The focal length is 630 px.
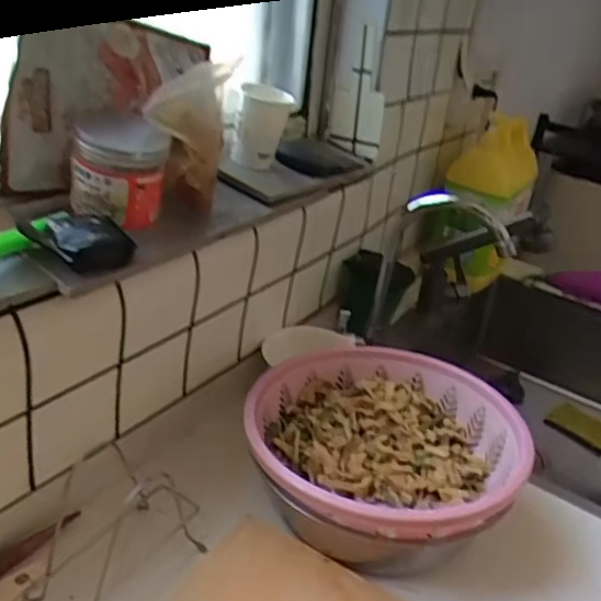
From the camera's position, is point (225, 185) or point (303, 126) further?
point (303, 126)

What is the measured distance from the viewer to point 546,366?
1.228 meters

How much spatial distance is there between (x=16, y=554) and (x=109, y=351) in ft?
0.638

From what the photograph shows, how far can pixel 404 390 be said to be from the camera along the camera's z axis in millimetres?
754

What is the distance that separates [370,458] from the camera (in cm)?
68.0

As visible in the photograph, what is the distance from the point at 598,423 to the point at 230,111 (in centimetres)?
87.0

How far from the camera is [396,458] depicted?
68.6 centimetres

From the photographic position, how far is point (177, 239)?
2.015 feet

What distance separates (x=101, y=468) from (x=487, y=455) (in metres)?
0.403

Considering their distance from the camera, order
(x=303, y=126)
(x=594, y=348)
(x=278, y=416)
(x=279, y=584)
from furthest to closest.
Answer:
1. (x=594, y=348)
2. (x=303, y=126)
3. (x=278, y=416)
4. (x=279, y=584)

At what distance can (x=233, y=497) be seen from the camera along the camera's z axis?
31.57 inches

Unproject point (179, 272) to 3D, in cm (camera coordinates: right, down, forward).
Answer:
(-12.2, -2.8, 63.1)

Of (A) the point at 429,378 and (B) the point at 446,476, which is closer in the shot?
(B) the point at 446,476

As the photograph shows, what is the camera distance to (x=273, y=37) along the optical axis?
0.844 m

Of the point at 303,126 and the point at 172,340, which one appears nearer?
the point at 172,340

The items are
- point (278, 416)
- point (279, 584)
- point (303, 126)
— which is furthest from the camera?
point (303, 126)

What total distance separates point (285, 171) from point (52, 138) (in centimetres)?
29.5

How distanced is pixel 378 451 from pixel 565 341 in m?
0.649

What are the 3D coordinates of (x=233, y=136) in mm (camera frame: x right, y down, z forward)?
(-81, -196, 750)

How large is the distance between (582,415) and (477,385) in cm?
57.4

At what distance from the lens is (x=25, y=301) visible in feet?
1.602

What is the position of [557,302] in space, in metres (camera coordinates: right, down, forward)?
(0.488, 0.003, 1.189)

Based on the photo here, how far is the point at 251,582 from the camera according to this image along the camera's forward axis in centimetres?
54.8
